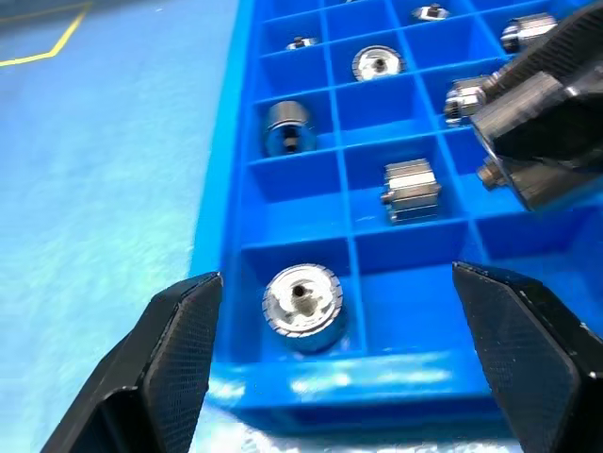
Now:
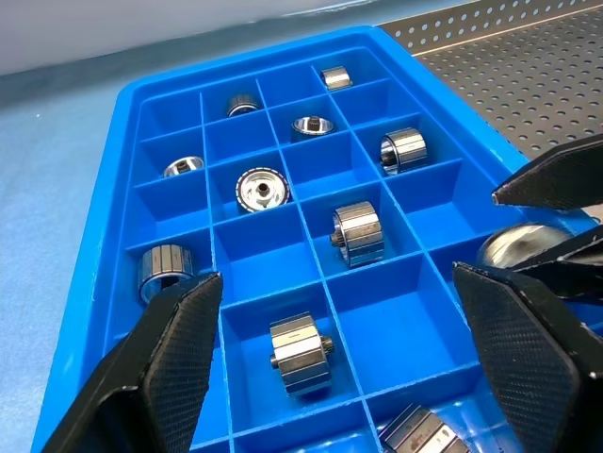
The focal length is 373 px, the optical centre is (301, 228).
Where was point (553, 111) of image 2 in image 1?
out of view
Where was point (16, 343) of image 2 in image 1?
[140, 191]
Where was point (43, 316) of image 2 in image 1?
[160, 174]
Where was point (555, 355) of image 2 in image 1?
on the gripper
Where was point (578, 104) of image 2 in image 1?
out of view
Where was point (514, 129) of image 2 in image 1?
out of view
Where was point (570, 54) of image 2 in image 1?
out of view
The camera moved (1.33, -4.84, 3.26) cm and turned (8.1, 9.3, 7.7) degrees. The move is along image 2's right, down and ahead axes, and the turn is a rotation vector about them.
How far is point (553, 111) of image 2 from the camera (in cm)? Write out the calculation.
In image 1: out of view, so can't triangulate
Depth ≈ 35.7 cm
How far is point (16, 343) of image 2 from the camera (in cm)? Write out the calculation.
In image 1: (140, 191)
Lens distortion: small
With the camera's turn undone = (140, 191) rotated by (-8.1, -9.3, -7.7) degrees = (62, 271)
Parallax in y = 271 − 343 = -72 px
Pixels from centre = 271 − 228 = 43 px
Depth = (focal length × move down − pixels from centre × move ahead) / parallax = (373 × (-4.84) − 43 × 3.26) / (-72) = (-1805.32 − 140.18) / (-72) = -1945.5 / (-72) = 27.0 cm
